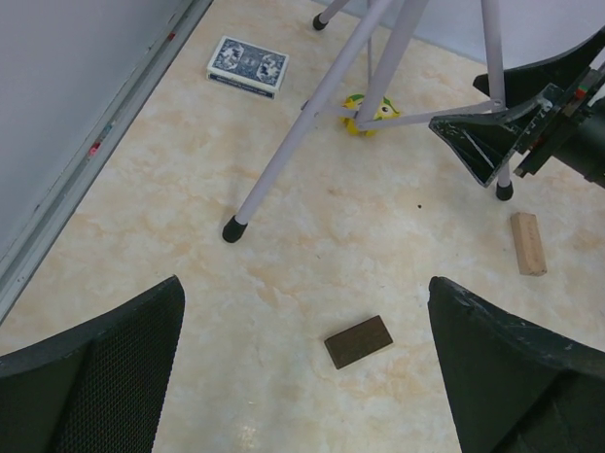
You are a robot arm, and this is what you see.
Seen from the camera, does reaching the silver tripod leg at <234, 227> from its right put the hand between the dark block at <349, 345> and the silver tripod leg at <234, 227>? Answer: yes
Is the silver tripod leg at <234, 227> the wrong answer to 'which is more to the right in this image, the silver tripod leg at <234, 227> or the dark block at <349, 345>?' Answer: yes
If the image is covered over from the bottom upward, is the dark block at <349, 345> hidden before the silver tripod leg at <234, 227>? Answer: yes
